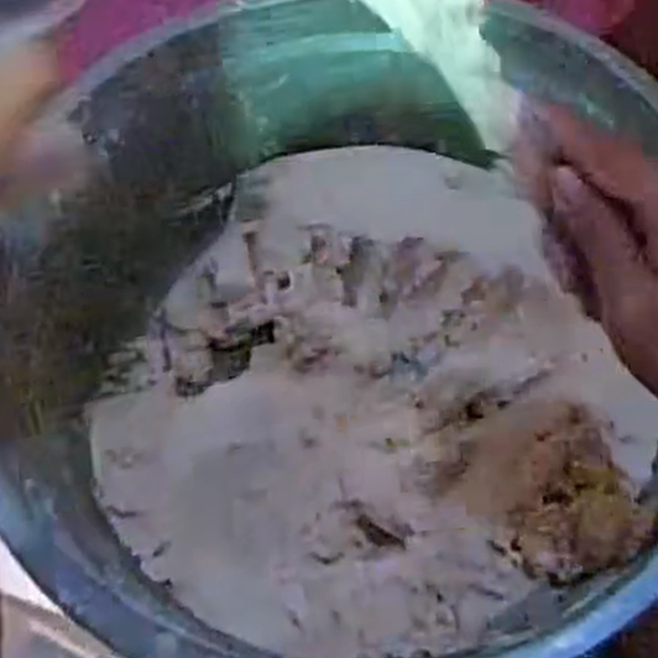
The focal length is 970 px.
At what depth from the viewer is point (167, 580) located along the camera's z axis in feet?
1.859

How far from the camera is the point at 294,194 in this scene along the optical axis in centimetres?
73.0

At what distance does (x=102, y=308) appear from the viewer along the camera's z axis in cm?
63.9

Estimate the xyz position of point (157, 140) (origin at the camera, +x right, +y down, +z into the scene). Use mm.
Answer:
(-110, -123, 628)

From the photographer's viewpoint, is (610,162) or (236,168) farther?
(236,168)

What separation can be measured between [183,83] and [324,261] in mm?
146

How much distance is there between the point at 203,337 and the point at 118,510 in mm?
136

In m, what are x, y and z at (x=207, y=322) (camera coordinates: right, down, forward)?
(-0.082, -0.007, 0.672)

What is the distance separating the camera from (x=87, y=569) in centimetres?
47.2

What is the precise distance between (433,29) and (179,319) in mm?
378

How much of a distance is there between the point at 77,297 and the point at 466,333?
25.1 cm

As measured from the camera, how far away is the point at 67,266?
60.4 cm

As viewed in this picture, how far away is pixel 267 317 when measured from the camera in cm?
66.4

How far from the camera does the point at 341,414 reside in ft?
1.915

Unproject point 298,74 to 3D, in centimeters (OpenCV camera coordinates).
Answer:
(-2.0, -17.1, 64.3)

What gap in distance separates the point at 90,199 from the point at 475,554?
0.311 metres

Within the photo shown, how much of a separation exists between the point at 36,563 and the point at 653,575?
0.271 m

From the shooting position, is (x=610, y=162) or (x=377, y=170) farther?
(x=377, y=170)

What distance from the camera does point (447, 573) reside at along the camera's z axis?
513mm

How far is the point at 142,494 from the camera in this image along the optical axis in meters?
0.584
